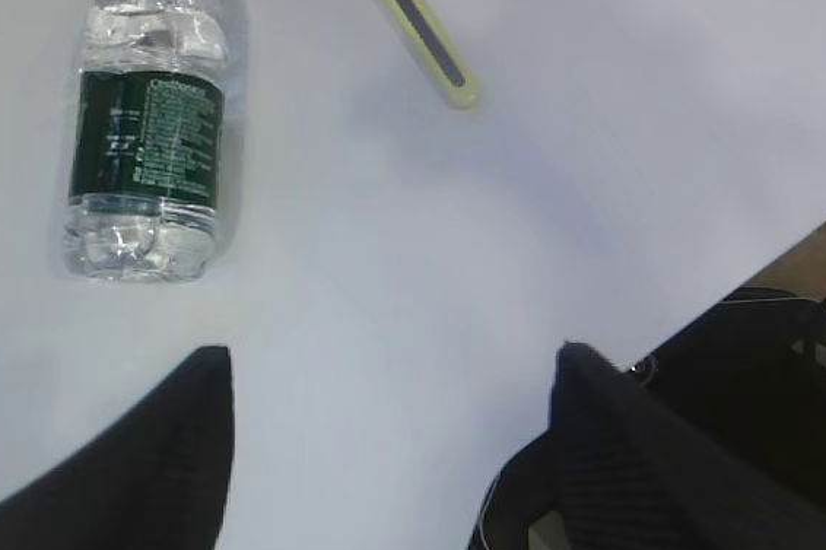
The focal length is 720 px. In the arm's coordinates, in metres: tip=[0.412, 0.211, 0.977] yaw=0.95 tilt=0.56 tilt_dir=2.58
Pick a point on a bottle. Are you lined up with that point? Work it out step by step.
Bottle: pixel (162, 73)
Going straight down, the gripper lands at: (403, 366)
Offset right in the picture ≈ -0.097 m
Offset up in the picture ≈ 0.117 m
Picture right, in the arm's axes = (cos(yaw), sin(yaw)) = (cos(0.95), sin(0.95)) = (0.582, 0.813)
Picture up, in the arm's axes = (-sin(yaw), cos(yaw)) = (-0.813, 0.582)
Move = offset right × picture right + offset up × picture up = -0.097 × (0.582, 0.813) + 0.117 × (-0.813, 0.582) = (-0.152, -0.011) m
New position = tip + move = (0.412, 0.211) + (-0.152, -0.011) = (0.260, 0.200) m
Distance to move = √((-0.152)² + (-0.011)²) = 0.152 m
Lined up (within 0.02 m)? 0.152 ≥ 0.02, so no
